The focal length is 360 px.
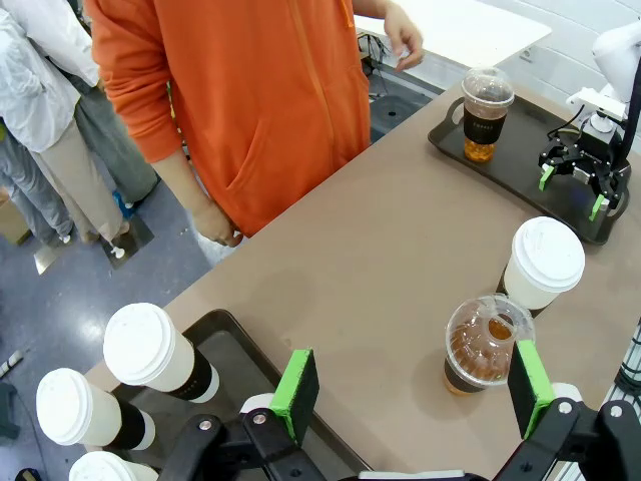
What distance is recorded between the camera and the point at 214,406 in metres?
0.450

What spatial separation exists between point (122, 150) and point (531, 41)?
1907 millimetres

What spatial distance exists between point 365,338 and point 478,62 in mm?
825

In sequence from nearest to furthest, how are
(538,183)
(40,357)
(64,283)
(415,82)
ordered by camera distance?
(538,183)
(40,357)
(64,283)
(415,82)

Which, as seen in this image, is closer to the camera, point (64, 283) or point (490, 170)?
point (490, 170)

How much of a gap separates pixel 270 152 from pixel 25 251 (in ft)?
8.122

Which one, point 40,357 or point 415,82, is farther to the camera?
point 415,82

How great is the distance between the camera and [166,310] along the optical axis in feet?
1.803

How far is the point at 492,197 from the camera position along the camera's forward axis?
1.909 feet

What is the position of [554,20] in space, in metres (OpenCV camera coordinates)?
(1.036, -0.997, 1.138)

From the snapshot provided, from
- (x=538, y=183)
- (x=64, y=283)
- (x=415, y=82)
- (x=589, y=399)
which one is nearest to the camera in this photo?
(x=589, y=399)

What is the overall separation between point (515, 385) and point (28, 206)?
2500mm

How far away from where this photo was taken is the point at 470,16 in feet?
3.487

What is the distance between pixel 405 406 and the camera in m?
0.423

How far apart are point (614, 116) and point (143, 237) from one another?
6.681 feet

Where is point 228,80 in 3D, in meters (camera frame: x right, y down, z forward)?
(-0.134, -0.241, 0.482)

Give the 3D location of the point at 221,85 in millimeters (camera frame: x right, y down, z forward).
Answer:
(-144, -235, 484)

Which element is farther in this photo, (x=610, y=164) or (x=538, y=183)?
(x=538, y=183)

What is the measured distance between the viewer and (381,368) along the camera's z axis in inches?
17.95

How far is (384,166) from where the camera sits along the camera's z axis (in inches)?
25.86

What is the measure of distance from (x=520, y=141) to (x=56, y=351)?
2169 millimetres

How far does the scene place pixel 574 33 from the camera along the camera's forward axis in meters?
1.098

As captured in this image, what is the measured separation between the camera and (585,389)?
14.93 inches
